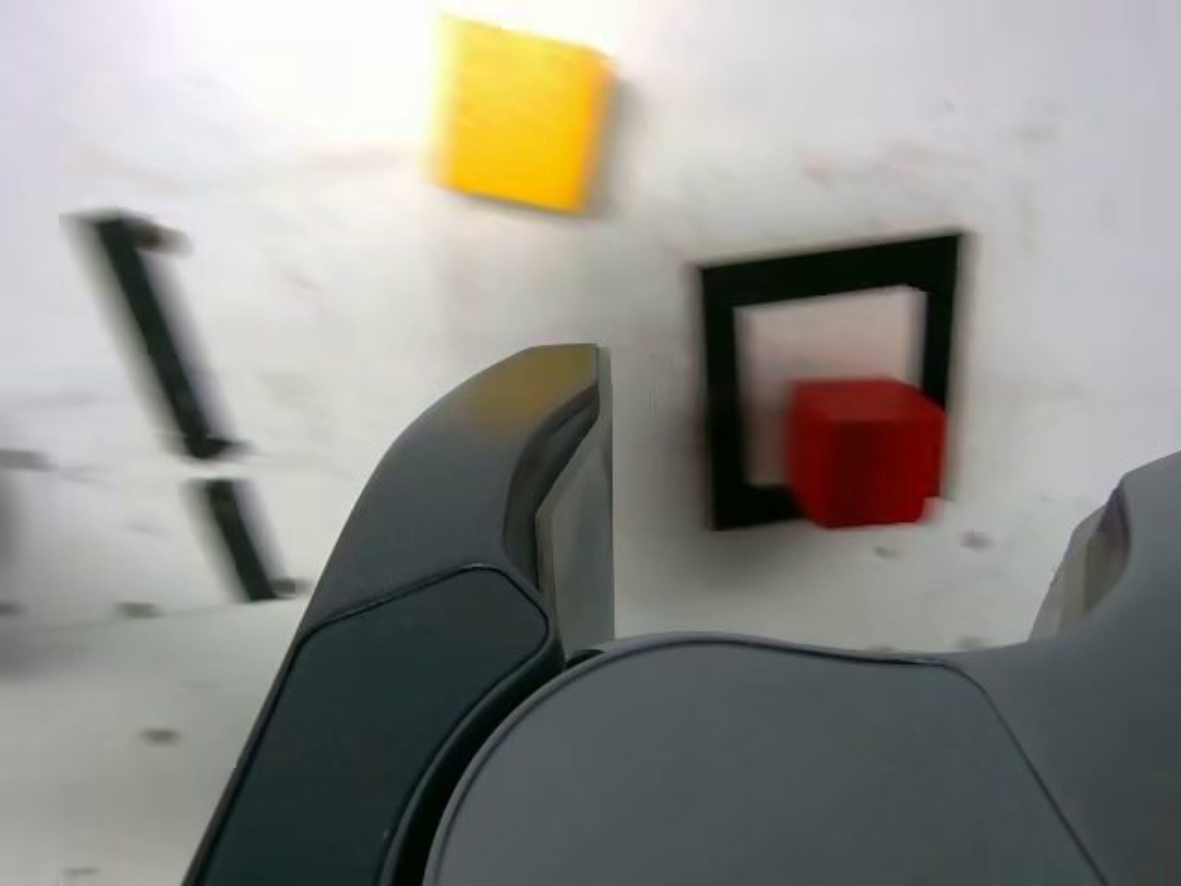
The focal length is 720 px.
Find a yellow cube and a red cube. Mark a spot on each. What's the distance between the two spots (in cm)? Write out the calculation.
Yellow cube: at (523, 96), depth ≈ 18.8 cm
Red cube: at (862, 451), depth ≈ 22.7 cm
Offset in the image plane ≈ 14.0 cm
Depth offset = 22.7 - 18.8 = 3.9 cm
Total distance = √(offset in the image plane² + depth offset²) = √(14.0² + 3.9²) = 14.5 cm
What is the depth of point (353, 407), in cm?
25.3
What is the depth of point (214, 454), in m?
0.257
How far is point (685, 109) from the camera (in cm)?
21.8
